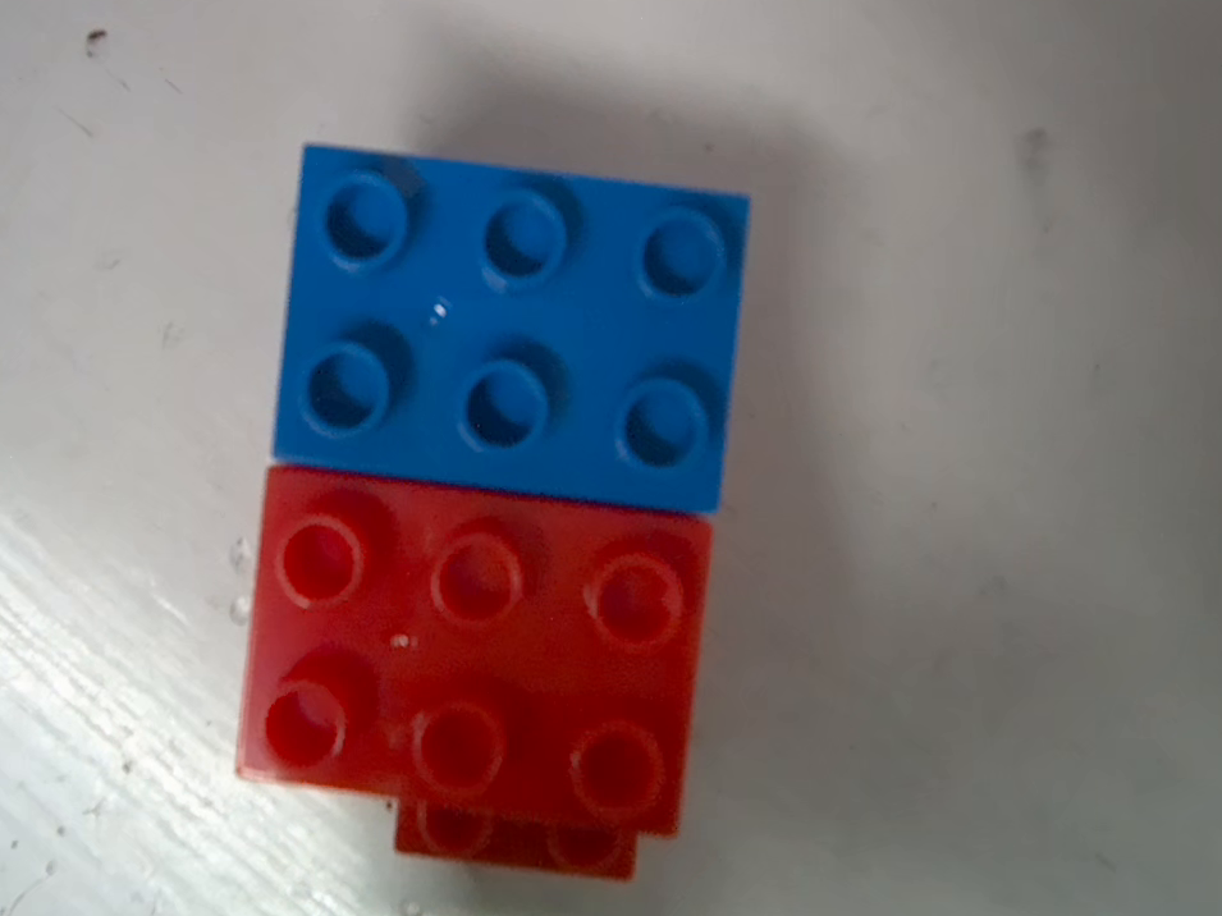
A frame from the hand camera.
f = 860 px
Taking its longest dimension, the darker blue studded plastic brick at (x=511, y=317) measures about 1.9 inches.
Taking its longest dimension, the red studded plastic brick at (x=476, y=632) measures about 2.0 inches.
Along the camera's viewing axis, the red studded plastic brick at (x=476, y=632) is 3.8 inches out.
